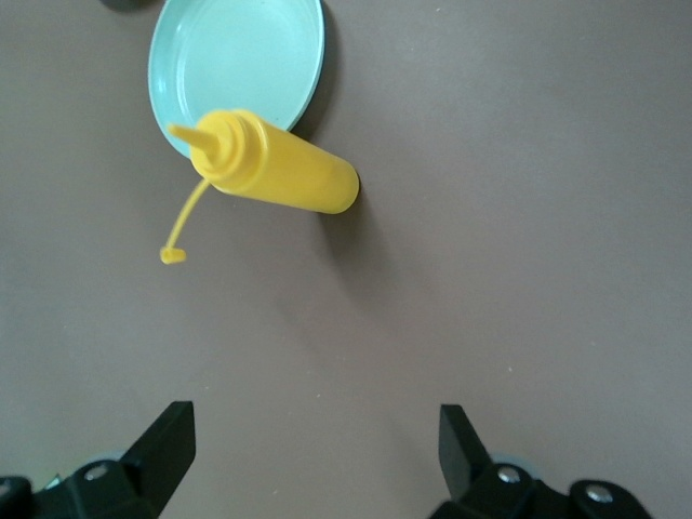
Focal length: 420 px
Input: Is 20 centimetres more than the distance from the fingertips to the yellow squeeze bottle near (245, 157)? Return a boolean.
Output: true
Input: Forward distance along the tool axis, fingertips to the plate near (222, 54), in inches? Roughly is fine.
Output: Around 10 inches to go.
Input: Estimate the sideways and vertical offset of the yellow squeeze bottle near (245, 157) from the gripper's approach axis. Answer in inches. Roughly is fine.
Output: Aligning the claw with the yellow squeeze bottle near (245, 157) in the gripper's frame takes 2 inches to the left and 4 inches up.
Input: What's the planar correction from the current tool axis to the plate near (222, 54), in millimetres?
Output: The in-plane displacement from the gripper axis to the plate near (222, 54) amounts to 108 millimetres to the left and 230 millimetres up.
